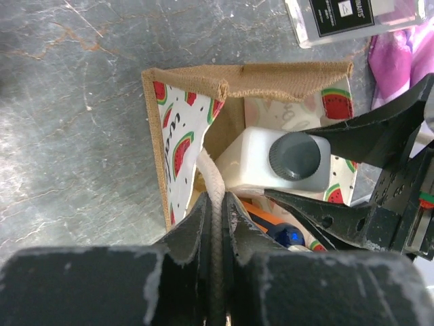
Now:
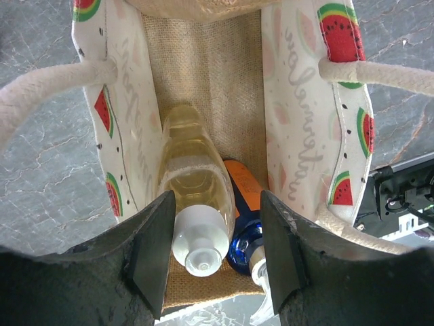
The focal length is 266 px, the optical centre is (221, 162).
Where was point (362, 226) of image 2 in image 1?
hidden
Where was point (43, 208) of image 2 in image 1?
out of view
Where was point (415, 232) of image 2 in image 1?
hidden
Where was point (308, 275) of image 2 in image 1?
on the gripper
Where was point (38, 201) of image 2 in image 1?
out of view
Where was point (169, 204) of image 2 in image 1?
on the gripper
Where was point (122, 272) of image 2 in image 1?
on the gripper
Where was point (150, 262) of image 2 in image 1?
on the gripper
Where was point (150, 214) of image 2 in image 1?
on the gripper
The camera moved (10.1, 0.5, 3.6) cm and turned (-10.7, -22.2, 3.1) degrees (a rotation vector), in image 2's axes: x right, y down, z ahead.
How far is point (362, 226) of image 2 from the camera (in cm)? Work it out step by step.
Match in image 1: hidden, so can't triangulate
Estimated depth ~ 37.6 cm
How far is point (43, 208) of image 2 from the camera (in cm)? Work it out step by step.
Match in image 1: out of view, so can't triangulate
Estimated depth ~ 30.2 cm
